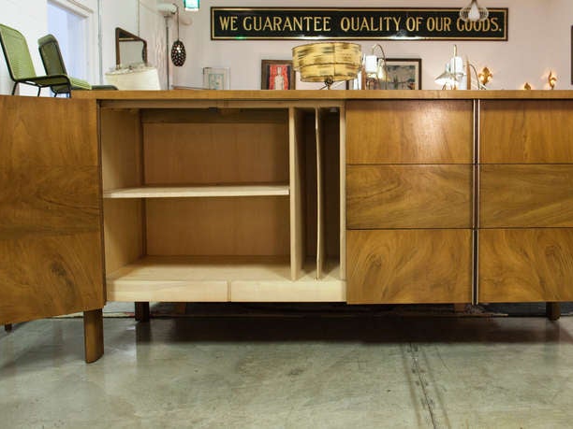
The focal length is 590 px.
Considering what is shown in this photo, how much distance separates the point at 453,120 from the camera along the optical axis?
177cm

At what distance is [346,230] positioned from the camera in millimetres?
1800

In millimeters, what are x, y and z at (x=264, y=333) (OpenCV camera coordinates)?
(-79, 427, 2129)

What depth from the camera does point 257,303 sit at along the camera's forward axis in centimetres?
261

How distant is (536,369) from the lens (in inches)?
68.6

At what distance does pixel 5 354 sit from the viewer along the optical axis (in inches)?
75.8

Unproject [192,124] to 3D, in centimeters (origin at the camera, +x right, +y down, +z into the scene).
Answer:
(-37, -35, 230)

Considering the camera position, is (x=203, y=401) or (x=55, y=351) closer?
(x=203, y=401)

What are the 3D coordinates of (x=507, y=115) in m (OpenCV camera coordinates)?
(0.66, -0.30, 1.76)

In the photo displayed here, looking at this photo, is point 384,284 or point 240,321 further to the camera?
point 240,321

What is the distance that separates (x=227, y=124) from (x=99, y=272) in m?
0.82

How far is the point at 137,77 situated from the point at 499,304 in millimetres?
1738

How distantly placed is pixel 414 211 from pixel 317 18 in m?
8.13

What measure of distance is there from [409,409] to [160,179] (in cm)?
133

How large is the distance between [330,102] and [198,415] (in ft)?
3.16

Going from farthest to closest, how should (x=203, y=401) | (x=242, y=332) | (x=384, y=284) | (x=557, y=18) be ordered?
(x=557, y=18) → (x=242, y=332) → (x=384, y=284) → (x=203, y=401)

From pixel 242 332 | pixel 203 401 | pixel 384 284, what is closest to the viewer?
pixel 203 401

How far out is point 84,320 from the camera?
5.97 feet

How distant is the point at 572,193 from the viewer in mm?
1786

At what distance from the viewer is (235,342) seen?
2.02 m

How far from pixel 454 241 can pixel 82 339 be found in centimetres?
130

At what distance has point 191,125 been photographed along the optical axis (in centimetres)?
230
